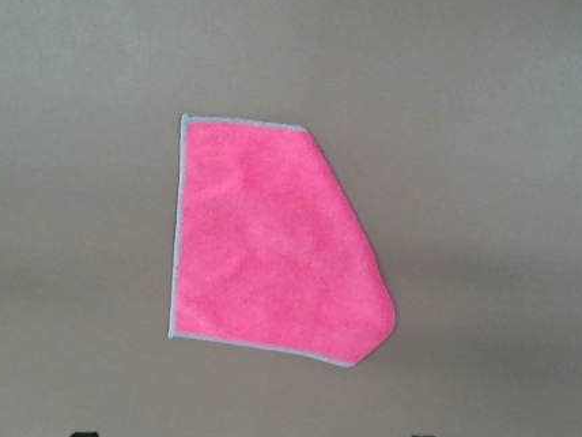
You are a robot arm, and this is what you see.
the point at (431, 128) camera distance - 51.6 cm
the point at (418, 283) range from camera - 54.2 cm
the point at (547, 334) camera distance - 54.7 cm
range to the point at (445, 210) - 52.9 cm
